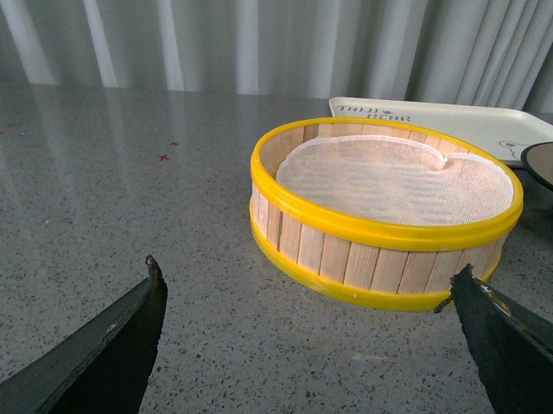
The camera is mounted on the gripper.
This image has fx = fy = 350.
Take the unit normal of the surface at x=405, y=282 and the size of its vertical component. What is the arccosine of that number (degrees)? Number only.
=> 89
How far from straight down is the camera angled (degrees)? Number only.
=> 59
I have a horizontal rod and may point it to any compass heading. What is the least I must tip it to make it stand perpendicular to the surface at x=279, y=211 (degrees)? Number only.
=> 3
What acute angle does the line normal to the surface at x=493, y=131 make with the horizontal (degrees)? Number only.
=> 89
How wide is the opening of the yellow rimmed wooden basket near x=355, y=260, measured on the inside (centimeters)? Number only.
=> 20.9
